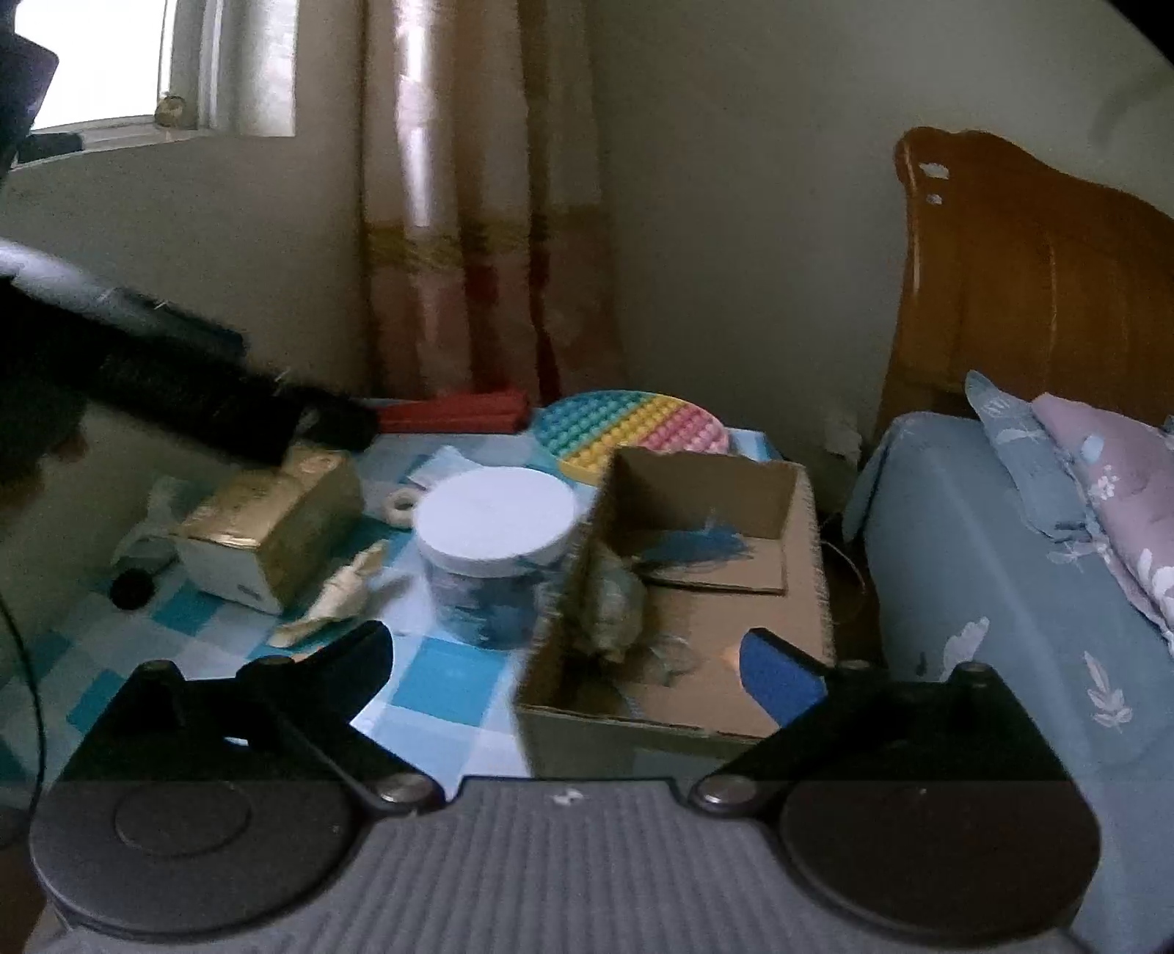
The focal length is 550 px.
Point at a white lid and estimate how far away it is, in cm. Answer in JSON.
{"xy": [491, 521], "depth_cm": 30.3}
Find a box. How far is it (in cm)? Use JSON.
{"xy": [258, 538], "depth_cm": 30.4}
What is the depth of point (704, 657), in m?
0.302
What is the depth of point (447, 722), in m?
0.266
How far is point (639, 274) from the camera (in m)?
1.113
